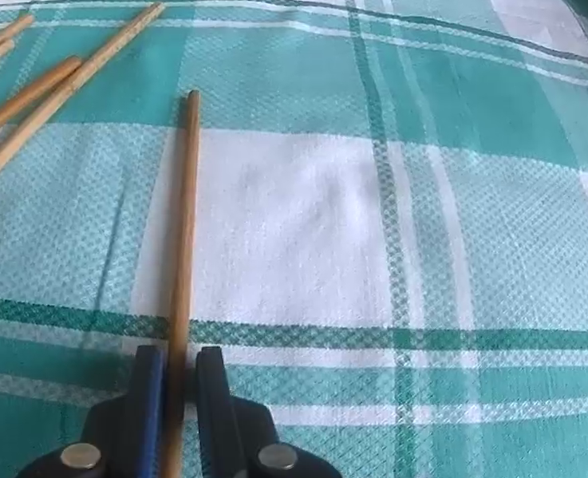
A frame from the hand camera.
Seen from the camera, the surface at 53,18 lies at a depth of 0.21 metres.
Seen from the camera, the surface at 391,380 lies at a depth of 0.13 metres.
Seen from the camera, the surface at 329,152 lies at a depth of 0.18 metres.
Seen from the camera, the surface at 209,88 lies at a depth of 0.19 metres.
